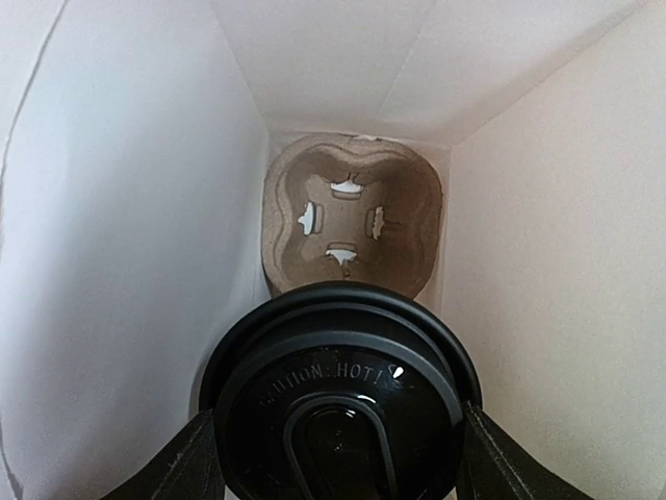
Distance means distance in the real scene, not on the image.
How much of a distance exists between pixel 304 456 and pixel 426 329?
47mm

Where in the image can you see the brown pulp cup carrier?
(352, 224)

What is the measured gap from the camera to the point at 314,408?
0.268ft

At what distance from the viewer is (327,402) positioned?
8.1 cm

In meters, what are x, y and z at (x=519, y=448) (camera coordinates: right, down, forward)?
(0.043, 0.047, 0.066)

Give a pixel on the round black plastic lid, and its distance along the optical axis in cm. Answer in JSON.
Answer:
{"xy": [338, 396], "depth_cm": 8.1}

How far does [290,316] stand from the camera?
91 millimetres

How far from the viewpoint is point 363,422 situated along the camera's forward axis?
0.081m

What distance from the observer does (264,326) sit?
9.3cm

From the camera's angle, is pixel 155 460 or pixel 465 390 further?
pixel 465 390

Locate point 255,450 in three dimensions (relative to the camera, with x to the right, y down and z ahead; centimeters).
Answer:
(-2.1, 5.5, 8.4)

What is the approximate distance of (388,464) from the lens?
0.260ft

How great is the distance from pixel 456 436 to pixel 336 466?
0.032 m

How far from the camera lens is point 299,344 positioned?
0.270 feet

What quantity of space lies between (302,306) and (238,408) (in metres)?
0.032

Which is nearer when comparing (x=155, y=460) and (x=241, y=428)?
(x=155, y=460)

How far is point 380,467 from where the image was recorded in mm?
80

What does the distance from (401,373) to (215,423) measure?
5.1 centimetres
